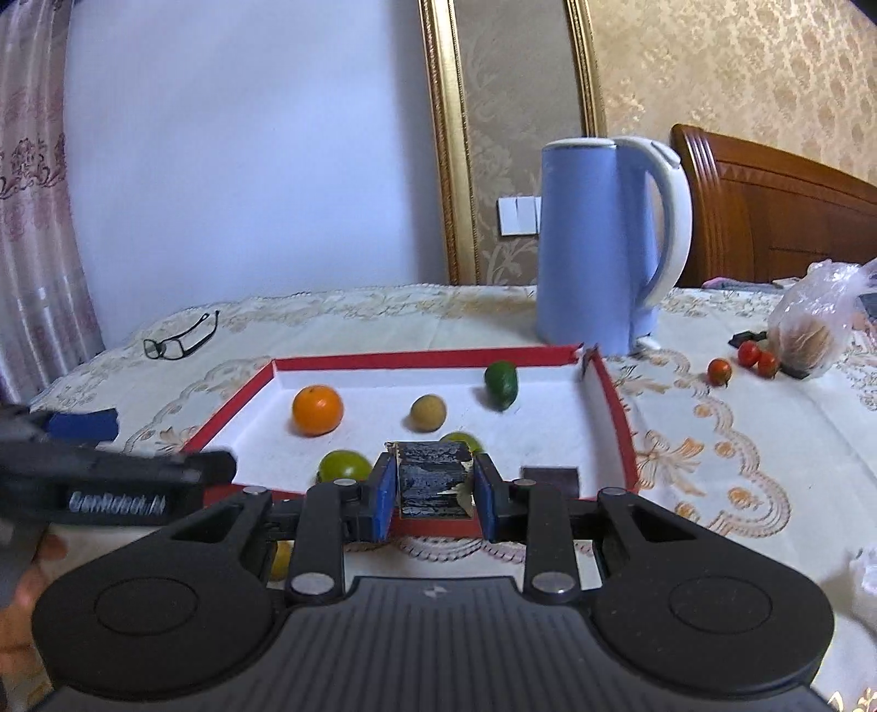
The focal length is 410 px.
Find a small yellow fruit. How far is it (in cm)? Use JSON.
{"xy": [427, 411], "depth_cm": 32.0}
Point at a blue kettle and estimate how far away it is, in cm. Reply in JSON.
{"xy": [604, 277], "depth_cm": 39.1}
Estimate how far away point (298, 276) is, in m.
1.069
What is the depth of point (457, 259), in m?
0.946
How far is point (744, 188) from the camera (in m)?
0.812
